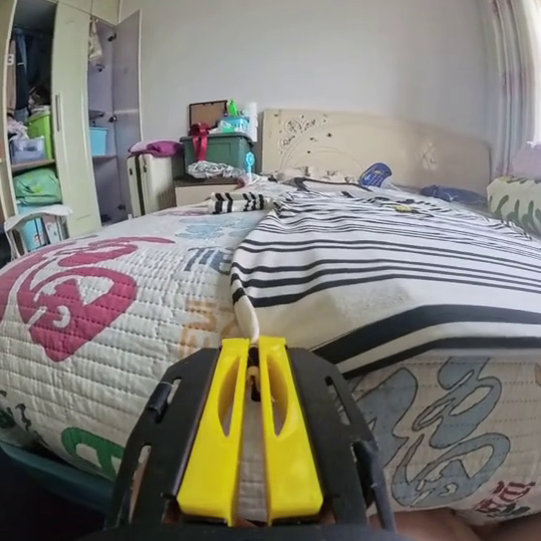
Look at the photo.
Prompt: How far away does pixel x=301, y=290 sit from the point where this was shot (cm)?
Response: 26.5 centimeters

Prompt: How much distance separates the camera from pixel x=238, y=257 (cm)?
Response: 32.3 centimeters

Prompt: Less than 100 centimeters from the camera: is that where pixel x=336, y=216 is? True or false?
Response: True

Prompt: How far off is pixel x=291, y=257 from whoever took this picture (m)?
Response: 0.325 meters

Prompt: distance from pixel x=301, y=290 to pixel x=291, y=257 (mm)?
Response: 69 millimeters

